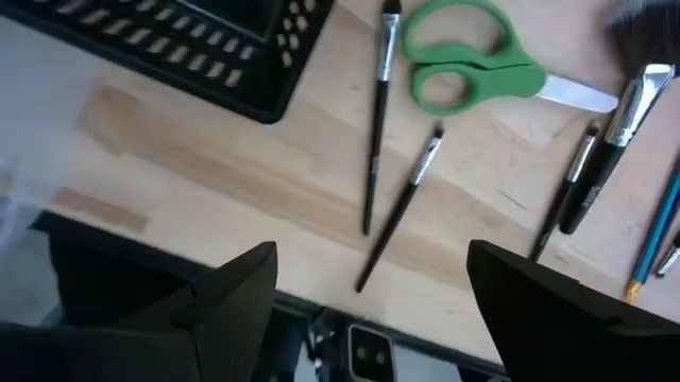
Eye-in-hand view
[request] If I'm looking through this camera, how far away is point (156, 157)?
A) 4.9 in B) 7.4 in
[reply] B)
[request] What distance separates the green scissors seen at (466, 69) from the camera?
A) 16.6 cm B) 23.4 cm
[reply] A)
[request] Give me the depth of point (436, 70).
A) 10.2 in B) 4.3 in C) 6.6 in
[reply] C)
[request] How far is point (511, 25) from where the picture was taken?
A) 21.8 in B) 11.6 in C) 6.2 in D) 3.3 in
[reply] C)
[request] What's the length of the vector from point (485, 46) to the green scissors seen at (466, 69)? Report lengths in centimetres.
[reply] 1.3 cm
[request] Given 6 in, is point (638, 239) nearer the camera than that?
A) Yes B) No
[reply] B)
